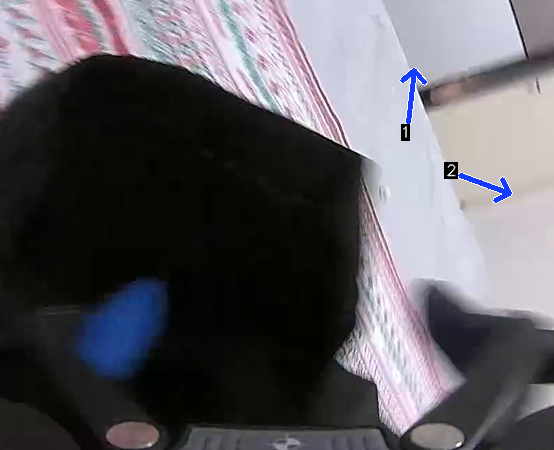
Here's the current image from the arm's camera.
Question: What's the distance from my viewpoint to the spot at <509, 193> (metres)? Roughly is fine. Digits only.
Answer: 2.8

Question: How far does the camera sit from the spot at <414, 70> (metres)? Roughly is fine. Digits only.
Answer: 2.1

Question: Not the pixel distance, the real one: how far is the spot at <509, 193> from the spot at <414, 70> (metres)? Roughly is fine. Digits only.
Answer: 1.1

